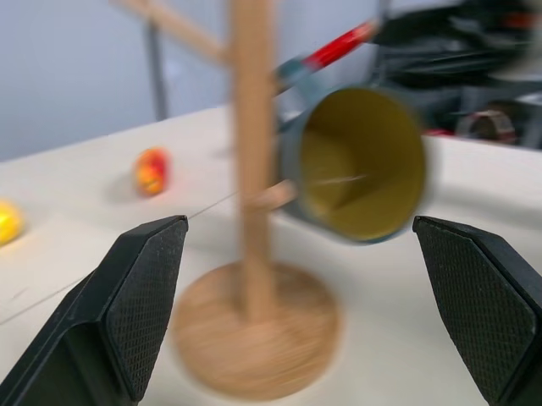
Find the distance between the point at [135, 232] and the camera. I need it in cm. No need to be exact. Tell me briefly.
Looks like 8 centimeters.

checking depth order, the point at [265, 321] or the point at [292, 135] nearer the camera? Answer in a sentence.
The point at [292, 135] is nearer the lens.

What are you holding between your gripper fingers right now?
Nothing, the gripper is open.

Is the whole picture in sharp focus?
No, your gripper fingers are fairly sharp, but the table and the objects beyond them are blurry.

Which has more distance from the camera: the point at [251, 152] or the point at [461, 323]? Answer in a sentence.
That would be the point at [251, 152].

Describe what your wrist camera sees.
A wooden stand with a round base and pegs is on a white table, with a mug hanging on it that is grey-blue outside and olive-yellow inside. A small red and yellow object and a yellow object are to the left, and another robot arm or tool with a red part, along with dark items, is blurred in the upper right. Your two dark gripper fingers are at the lower left and right.

